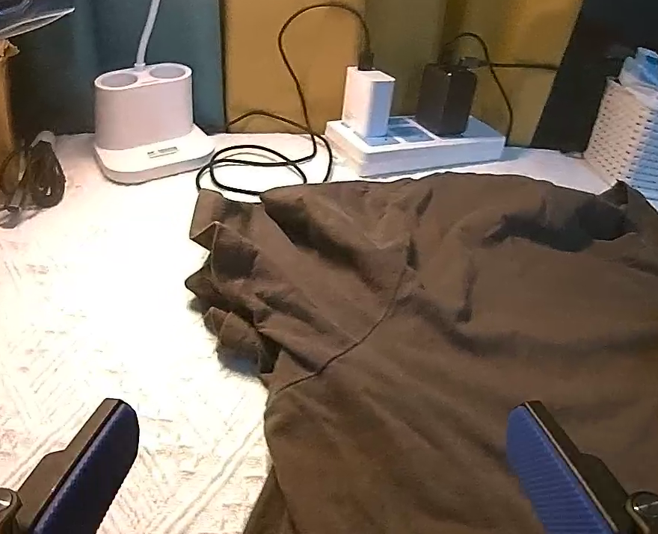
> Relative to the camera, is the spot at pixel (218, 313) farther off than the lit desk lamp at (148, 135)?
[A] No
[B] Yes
A
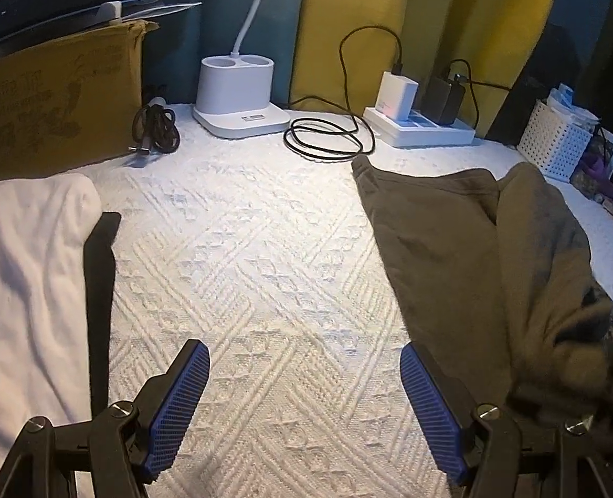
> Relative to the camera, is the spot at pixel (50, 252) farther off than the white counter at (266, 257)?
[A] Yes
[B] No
B
